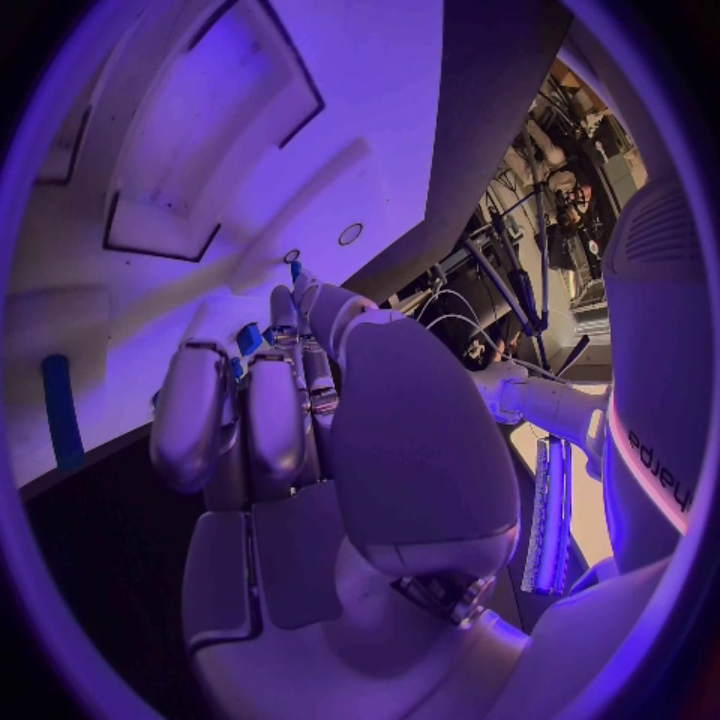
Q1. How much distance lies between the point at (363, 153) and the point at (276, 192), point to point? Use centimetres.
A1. 5.3

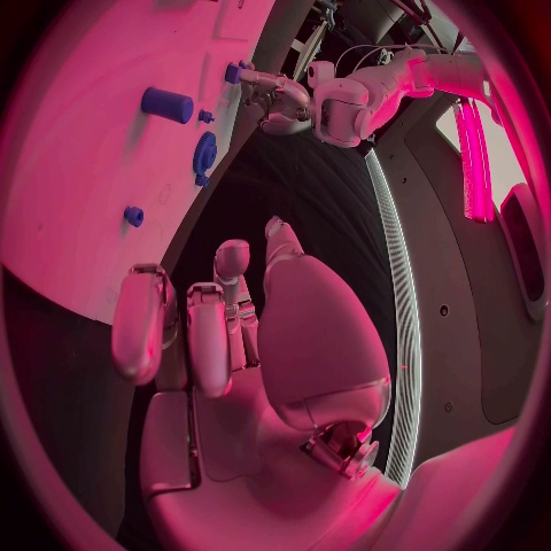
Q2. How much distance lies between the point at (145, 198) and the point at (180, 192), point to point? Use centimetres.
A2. 9.6

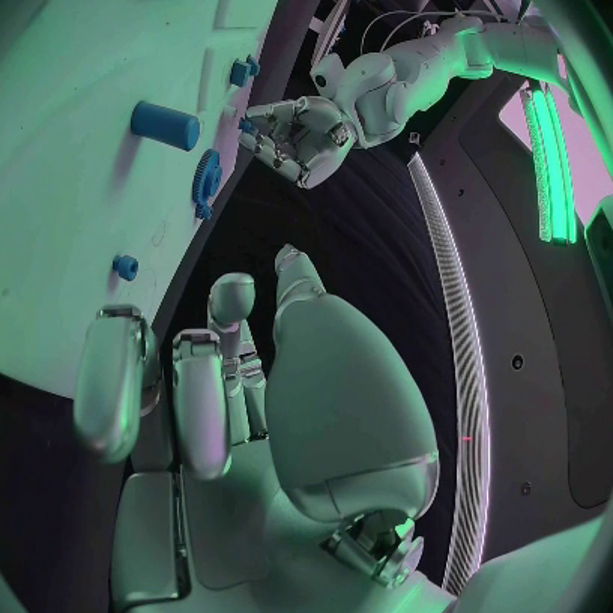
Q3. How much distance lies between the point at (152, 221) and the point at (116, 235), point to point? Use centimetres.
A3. 5.5

